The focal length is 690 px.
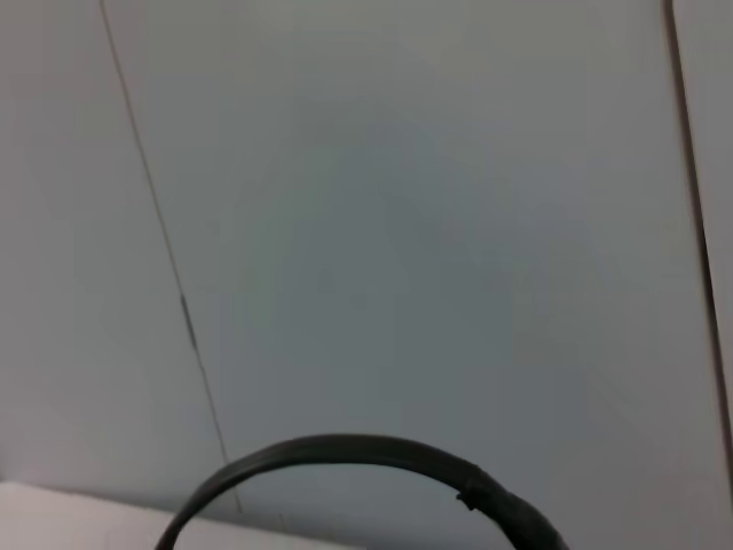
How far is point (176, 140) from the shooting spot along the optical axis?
518 millimetres

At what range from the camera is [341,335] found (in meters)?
0.49

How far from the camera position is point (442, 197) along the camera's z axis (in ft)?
1.36

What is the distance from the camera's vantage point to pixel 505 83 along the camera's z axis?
37.6cm

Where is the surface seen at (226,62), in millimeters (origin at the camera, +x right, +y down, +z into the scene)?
(-100, -145, 473)

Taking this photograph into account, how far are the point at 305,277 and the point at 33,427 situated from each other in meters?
0.43

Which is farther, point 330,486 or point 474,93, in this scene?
point 330,486

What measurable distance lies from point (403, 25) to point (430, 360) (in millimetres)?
206

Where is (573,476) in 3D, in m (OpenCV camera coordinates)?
(0.120, 0.120, 0.421)

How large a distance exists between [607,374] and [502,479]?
10.6cm

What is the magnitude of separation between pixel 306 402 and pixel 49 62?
34.5 cm

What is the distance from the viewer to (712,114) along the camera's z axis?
1.078ft

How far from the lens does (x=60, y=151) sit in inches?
23.27

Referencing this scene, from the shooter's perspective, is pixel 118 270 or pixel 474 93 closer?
pixel 474 93

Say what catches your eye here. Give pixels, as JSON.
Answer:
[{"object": "handle", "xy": [344, 450]}]

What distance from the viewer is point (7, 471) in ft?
2.61

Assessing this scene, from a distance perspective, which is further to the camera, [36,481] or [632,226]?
[36,481]

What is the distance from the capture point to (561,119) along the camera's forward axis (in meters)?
0.36
